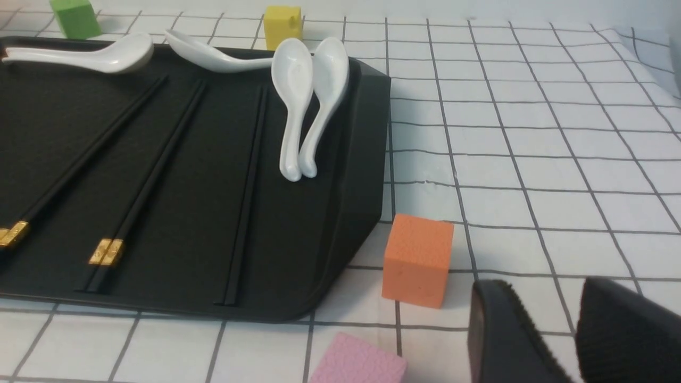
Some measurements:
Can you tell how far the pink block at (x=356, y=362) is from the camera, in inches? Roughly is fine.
9 inches
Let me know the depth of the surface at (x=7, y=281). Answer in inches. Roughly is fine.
12 inches
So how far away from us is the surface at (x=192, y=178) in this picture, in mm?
375 millimetres
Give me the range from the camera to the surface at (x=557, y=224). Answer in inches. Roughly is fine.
13 inches
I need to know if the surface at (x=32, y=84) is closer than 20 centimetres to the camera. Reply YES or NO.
NO
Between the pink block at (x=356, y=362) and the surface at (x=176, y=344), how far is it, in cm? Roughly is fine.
11 centimetres
